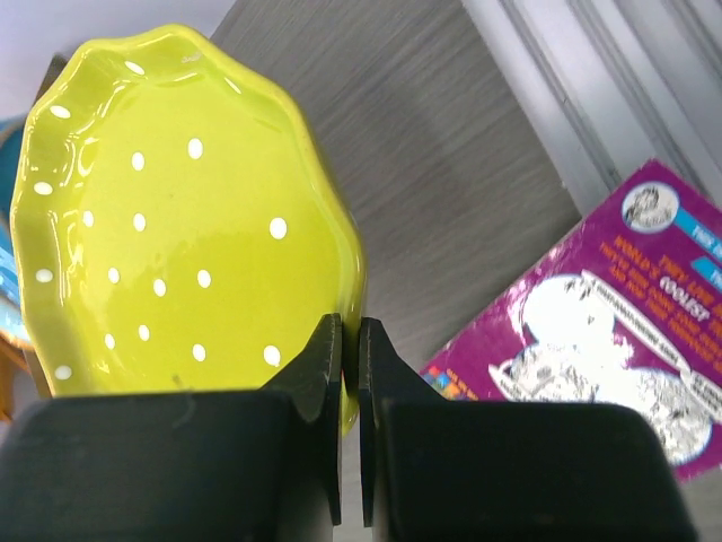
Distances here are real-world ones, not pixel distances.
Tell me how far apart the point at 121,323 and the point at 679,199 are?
0.888ft

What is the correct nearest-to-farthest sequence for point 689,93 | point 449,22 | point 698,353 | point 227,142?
1. point 227,142
2. point 698,353
3. point 689,93
4. point 449,22

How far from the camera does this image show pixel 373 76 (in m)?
0.313

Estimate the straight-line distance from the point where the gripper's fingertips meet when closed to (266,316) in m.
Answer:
0.038

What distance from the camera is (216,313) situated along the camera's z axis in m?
0.181

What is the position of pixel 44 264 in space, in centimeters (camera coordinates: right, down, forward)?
(-16.0, -0.3, 21.9)

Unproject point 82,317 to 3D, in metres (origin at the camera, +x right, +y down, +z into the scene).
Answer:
(-0.144, 0.024, 0.225)

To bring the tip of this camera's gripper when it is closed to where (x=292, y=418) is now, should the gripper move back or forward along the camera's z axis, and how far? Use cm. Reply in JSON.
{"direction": "back", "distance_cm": 10.6}

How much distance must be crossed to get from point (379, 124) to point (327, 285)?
0.654 feet

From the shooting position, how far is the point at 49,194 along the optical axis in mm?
212

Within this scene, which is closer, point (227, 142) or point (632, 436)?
point (632, 436)

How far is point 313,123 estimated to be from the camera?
34.8cm

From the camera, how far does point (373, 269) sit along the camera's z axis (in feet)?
1.107

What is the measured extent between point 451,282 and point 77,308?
22.2 cm

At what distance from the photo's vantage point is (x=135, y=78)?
6.98 inches

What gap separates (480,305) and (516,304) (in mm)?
44

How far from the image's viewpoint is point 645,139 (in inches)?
9.51

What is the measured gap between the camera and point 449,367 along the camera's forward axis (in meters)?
0.279

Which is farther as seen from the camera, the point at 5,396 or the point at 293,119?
the point at 5,396

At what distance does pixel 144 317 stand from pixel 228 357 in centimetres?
5.3

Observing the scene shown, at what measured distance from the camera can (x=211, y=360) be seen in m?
0.189

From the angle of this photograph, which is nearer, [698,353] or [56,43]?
[698,353]

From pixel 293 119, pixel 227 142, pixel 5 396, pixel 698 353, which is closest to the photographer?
pixel 293 119

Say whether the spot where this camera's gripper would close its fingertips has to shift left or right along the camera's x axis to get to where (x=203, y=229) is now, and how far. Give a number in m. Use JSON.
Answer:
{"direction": "left", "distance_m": 0.060}

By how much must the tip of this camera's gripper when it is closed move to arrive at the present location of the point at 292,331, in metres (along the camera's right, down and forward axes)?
(-0.023, 0.005, 0.014)

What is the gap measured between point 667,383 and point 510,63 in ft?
0.646

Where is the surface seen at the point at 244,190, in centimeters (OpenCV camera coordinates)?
(-4.3, -2.9, 16.0)
